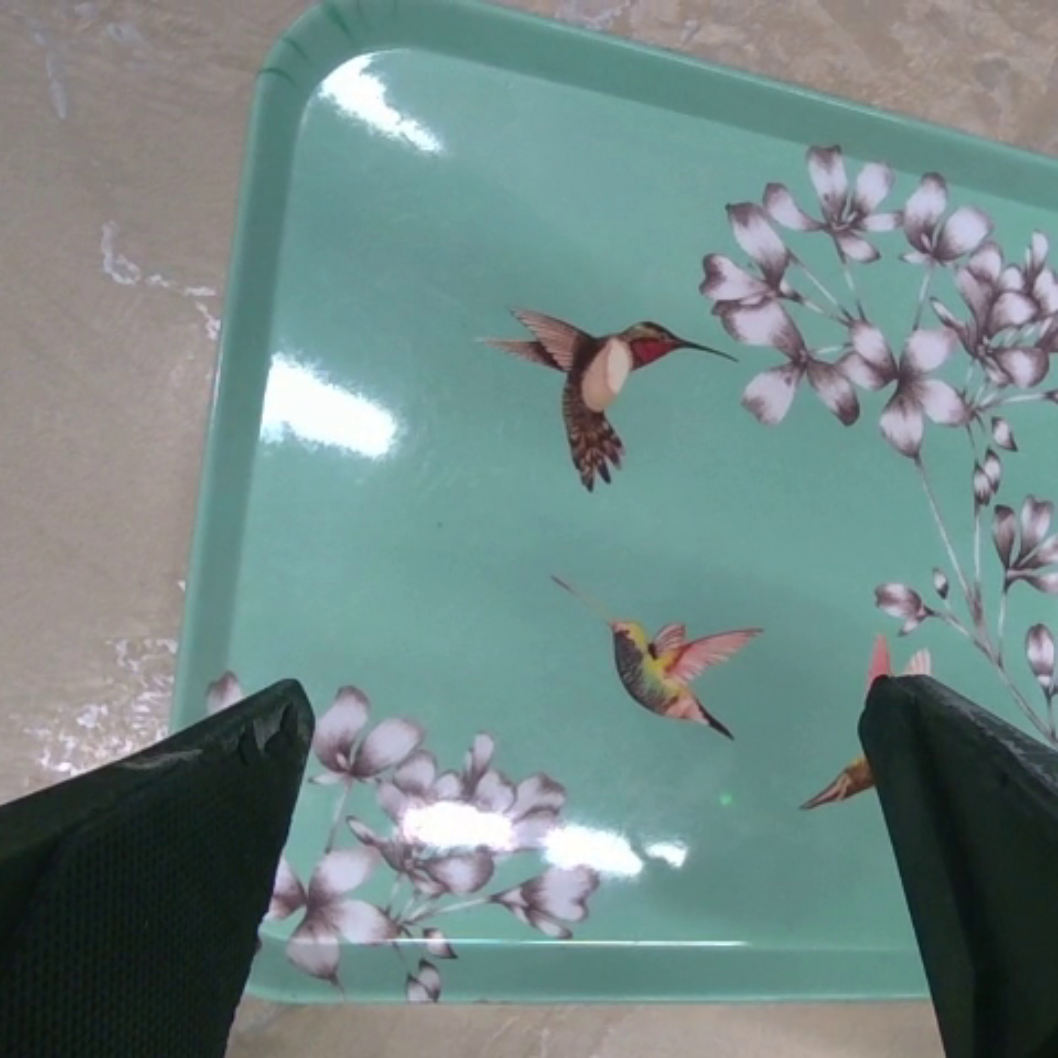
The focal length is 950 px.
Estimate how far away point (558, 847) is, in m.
0.318
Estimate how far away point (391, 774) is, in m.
0.302
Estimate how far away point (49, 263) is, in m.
0.273
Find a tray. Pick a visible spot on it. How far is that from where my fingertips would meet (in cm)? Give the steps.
Where the fingertips would meet: pixel (608, 698), depth: about 14.8 cm
Tray: pixel (990, 479), depth: about 35.3 cm
Forward = object depth - fingertip depth = 35.3 - 14.8 = 20.5 cm
Right of the fingertips: about 13.2 cm
Down from the fingertips: about -4.7 cm
Total distance = sqrt(forward^2 + right^2 + down^2) = sqrt(20.5^2 + 13.2^2 + (-4.7)^2) = 24.8 cm
